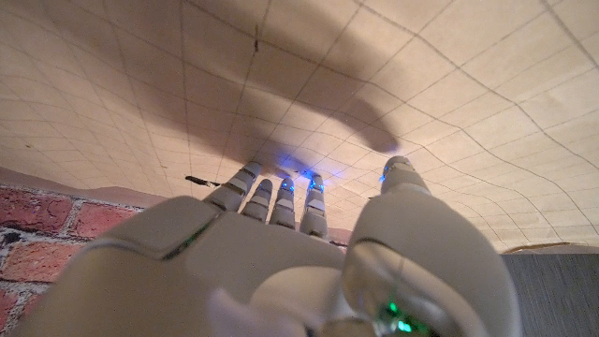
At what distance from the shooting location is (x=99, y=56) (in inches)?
3.52

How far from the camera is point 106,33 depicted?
0.080 meters

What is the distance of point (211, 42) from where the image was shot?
7.9cm

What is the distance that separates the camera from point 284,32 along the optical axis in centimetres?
7.3

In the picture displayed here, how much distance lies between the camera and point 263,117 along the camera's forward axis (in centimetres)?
11.2

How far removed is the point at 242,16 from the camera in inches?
2.77

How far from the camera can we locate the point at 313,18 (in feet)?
0.226

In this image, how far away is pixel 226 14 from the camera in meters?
0.070
